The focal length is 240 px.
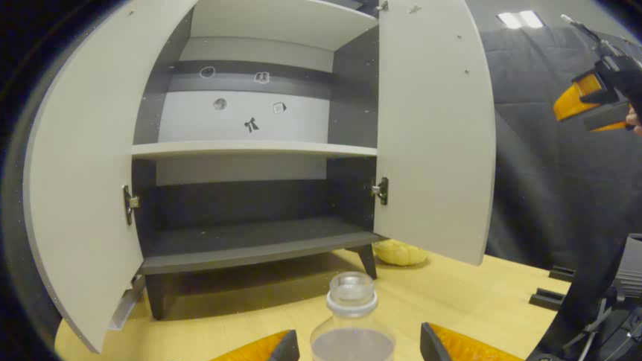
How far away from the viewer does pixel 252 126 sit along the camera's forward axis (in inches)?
26.23

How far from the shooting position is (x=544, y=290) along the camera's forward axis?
30.1 cm

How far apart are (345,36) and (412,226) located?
0.686 meters

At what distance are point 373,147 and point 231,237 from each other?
399 millimetres

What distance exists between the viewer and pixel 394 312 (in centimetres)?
37.9

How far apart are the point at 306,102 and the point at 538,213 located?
3.923 feet

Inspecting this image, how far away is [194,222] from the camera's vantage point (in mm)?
579

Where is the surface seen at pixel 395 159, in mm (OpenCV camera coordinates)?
(150, -51, 467)

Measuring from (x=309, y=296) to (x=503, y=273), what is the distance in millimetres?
548

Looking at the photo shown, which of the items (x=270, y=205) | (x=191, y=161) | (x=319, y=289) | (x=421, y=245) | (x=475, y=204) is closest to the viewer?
(x=475, y=204)

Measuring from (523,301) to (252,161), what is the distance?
2.656ft

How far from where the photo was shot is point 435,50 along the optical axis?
0.364 metres

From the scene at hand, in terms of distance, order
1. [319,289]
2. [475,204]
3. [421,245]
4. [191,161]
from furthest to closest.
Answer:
[191,161] > [319,289] > [421,245] > [475,204]

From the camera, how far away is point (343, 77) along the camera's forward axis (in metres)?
0.679

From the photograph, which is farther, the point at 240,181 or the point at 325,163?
the point at 325,163

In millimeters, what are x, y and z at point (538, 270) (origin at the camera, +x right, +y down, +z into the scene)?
(661, 288, 445)

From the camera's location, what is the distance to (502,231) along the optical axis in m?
0.979

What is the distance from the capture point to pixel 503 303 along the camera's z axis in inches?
13.38

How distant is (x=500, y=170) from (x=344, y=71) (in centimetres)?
96.5

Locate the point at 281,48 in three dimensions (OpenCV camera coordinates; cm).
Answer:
(-14.6, -50.1, 67.4)

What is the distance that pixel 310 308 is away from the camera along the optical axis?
0.414 metres

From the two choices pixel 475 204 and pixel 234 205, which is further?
pixel 234 205

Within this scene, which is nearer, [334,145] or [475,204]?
[475,204]
